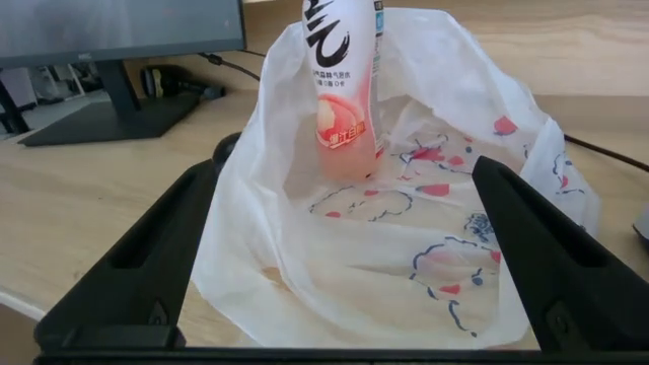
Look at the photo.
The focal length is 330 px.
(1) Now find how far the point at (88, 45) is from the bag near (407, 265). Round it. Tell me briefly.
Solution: Straight-line distance, the bag near (407, 265) to the point at (88, 45): 23 inches.
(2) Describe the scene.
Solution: An open white plastic bag with red and blue markings sits on a light wooden desk, with a pink and white bottle in it. A monitor on a black stand is at the left, and some dark cables run behind. Two black gripper fingers reach in from the bottom corners.
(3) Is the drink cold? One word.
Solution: Unknown
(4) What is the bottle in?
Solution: A white plastic bag
